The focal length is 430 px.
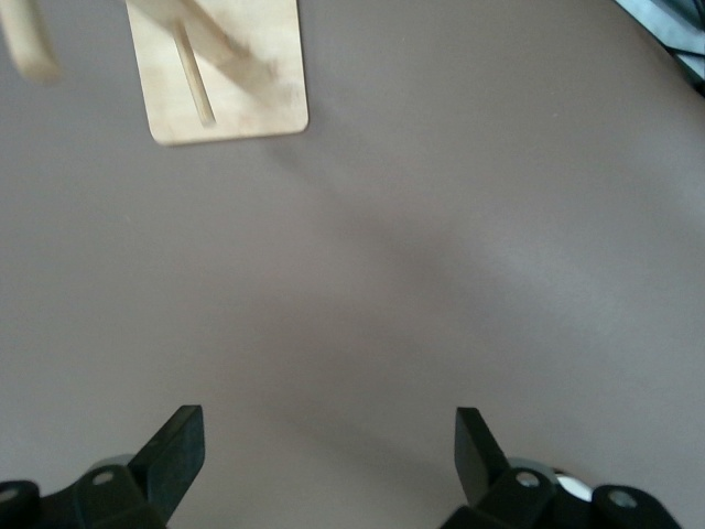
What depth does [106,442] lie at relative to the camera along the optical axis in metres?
0.526

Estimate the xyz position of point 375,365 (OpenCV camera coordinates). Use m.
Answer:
(0.023, 0.115, 0.512)

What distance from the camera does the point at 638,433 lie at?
21.41 inches

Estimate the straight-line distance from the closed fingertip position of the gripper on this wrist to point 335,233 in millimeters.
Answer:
326

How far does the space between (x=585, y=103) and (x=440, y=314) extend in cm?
27.5

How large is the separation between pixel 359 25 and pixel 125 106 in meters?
0.254

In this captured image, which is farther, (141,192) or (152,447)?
(141,192)

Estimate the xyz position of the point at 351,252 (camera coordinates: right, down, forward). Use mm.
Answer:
(-5, -18, 480)

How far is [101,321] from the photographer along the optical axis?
1.606 feet

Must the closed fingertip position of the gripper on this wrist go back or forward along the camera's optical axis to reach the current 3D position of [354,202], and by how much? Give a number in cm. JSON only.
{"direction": "forward", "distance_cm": 30.2}

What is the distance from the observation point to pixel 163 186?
457mm

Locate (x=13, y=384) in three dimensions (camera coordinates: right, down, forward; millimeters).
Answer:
(-408, 137, 505)

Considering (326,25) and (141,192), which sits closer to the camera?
(326,25)

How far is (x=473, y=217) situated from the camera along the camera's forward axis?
474 mm

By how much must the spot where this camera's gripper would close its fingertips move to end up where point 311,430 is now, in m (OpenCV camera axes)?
(-0.045, 0.138, 0.366)

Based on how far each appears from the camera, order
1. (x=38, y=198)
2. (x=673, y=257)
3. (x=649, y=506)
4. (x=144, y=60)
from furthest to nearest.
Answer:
(x=673, y=257), (x=38, y=198), (x=144, y=60), (x=649, y=506)

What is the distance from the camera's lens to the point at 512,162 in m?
0.461

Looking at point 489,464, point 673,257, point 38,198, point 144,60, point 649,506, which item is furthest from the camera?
point 673,257

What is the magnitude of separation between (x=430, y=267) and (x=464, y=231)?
55 mm

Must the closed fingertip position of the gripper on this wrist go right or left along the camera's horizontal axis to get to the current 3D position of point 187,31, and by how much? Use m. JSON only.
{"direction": "left", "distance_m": 0.114}

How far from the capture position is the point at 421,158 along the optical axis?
1.501 ft

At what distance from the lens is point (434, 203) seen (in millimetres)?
469

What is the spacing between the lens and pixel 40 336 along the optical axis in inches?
19.37

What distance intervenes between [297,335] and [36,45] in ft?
1.331

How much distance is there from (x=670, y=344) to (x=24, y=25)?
0.640 m

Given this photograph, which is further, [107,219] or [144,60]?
[107,219]

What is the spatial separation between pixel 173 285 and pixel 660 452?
2.118 ft
